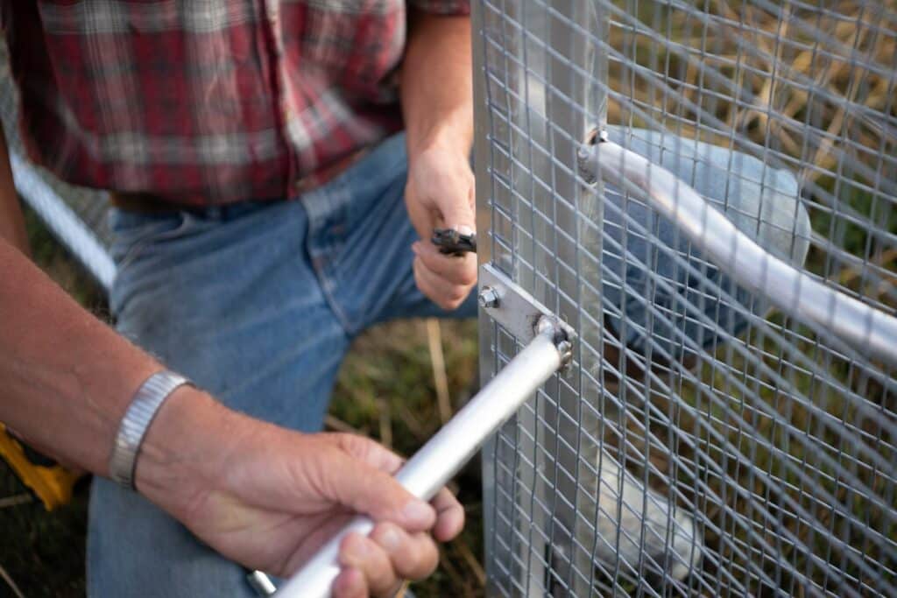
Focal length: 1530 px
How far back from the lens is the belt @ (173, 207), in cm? 135.8 centimetres
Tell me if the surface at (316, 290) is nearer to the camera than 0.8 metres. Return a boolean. false
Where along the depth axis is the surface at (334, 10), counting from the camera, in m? 1.312 metres
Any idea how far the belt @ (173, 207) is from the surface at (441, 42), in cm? 28.0 centimetres
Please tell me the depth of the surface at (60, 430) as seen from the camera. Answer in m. 1.074 metres
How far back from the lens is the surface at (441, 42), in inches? 53.3 inches
